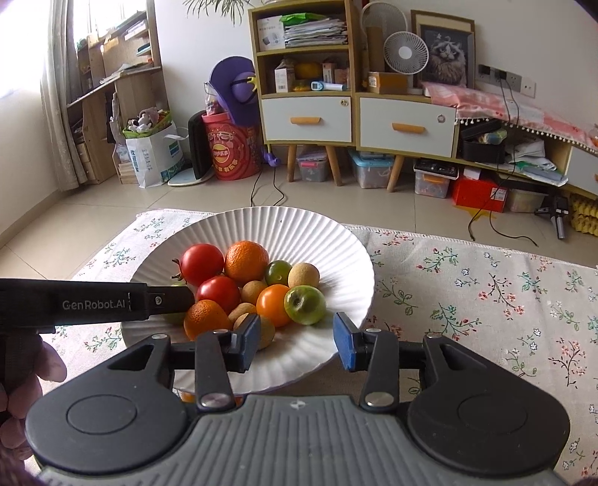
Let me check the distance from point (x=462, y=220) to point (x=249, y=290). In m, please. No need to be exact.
It's about 0.93 meters.
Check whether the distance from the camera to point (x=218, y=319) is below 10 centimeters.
no
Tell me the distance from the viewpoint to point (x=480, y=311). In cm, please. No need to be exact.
I'd say 21 centimeters.
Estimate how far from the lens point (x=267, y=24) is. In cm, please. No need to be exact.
Its depth is about 78 centimeters.
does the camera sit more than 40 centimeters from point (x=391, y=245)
no
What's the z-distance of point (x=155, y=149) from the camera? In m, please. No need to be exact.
I'd say 1.24 meters.
